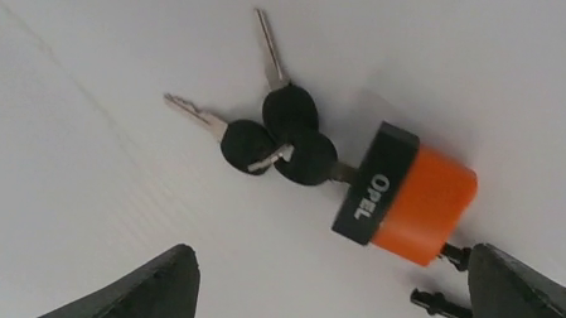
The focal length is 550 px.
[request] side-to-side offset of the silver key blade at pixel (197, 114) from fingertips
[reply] To line the gripper up with the silver key blade at pixel (197, 114), it needs to move 5.7 centimetres to the left.
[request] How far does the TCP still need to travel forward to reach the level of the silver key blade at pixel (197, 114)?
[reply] Moving straight along its axis, the tool tip reaches the level of the silver key blade at pixel (197, 114) after 9.0 centimetres.
